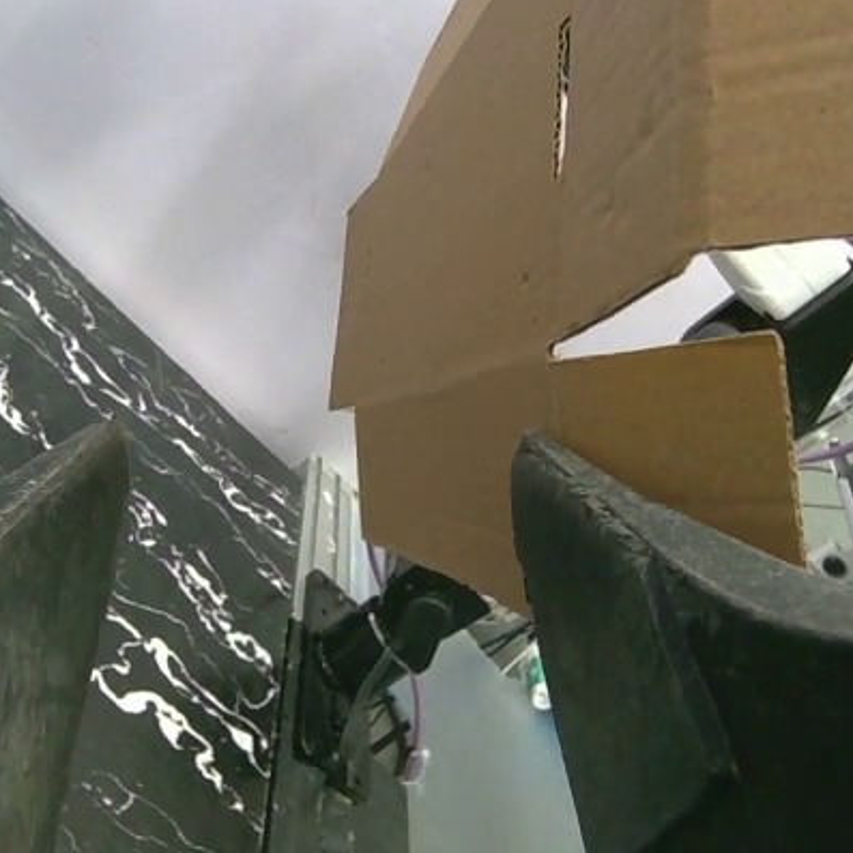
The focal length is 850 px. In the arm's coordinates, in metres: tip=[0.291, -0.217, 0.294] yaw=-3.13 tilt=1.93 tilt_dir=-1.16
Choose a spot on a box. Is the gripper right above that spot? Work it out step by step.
Box: pixel (729, 35)
Going straight down, the gripper lands at: (313, 449)
Offset right in the image ≈ -0.015 m, after correcting for the viewing angle (in raw pixels, the point is right of the landing spot)
Offset up in the image ≈ -0.025 m, after correcting for the viewing angle (in raw pixels, the point is above the landing spot)
Image right, in the arm's axes = (cos(yaw), sin(yaw)) = (cos(-3.13), sin(-3.13)) = (-1.000, -0.012)
Image up, in the arm's axes = (-sin(yaw), cos(yaw)) = (0.012, -1.000)
Move = offset right × image right + offset up × image up = -0.015 × (-1.000, -0.012) + (-0.025) × (0.012, -1.000) = (0.015, 0.025) m
Goal = tip + move = (0.291, -0.217) + (0.015, 0.025) = (0.306, -0.192) m
Distance to move = √(0.015² + 0.025²) = 0.029 m
Lined up (within 0.02 m)? 0.029 ≥ 0.02, so no
